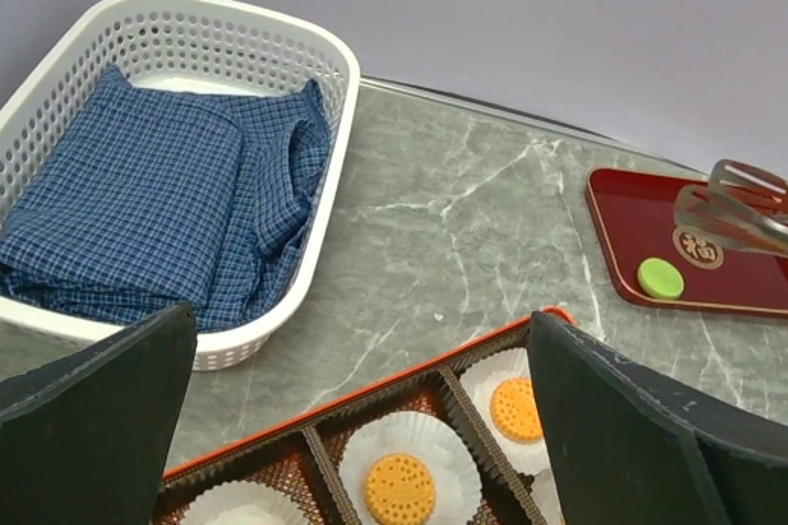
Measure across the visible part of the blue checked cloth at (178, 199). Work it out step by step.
Physical span ~ 20.2 cm
Opposite edges: (34, 185), (312, 212)
Span in the image = sqrt((312 - 34)**2 + (212 - 185)**2) = 279 px
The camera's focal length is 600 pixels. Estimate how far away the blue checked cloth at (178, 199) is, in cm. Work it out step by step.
Distance from the camera = focal length * physical span / span in the image = 600 * 20.2 / 279 = 43.4 cm
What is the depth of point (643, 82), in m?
0.64
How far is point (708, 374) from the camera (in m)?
0.52
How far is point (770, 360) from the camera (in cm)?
53.9
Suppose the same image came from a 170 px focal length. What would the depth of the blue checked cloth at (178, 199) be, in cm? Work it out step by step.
Distance from the camera = focal length * physical span / span in the image = 170 * 20.2 / 279 = 12.3 cm
